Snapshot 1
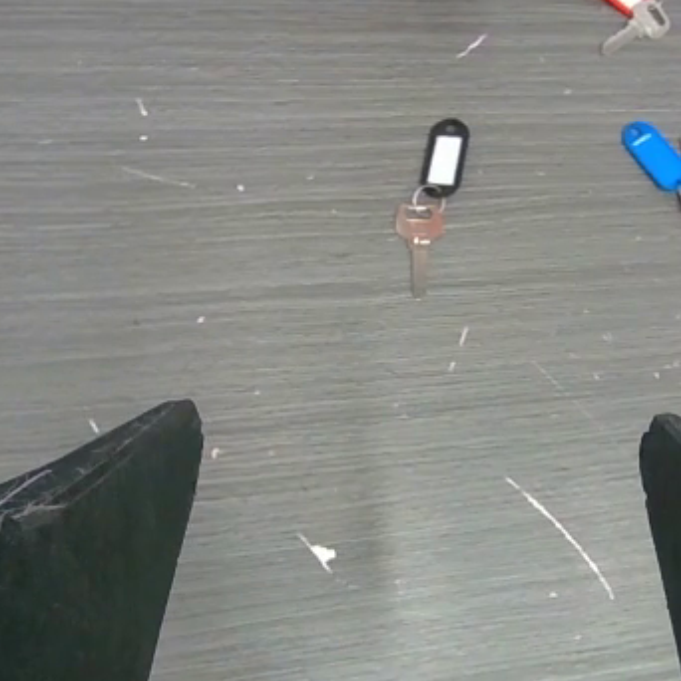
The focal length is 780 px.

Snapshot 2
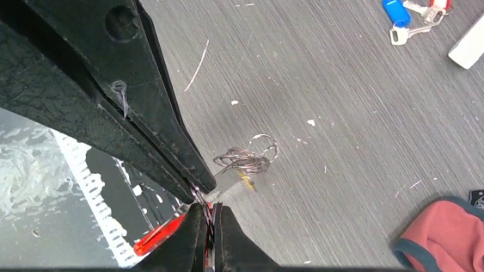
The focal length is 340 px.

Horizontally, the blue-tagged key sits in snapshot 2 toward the right.
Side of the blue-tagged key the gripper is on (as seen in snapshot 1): left
